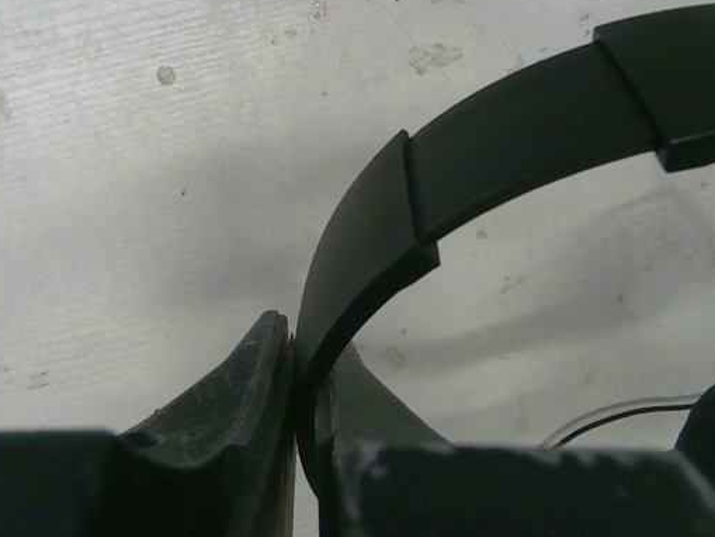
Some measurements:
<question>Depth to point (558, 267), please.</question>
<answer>roughly 269 mm</answer>
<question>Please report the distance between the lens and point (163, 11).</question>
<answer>roughly 210 mm</answer>
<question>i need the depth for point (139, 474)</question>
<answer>roughly 40 mm</answer>
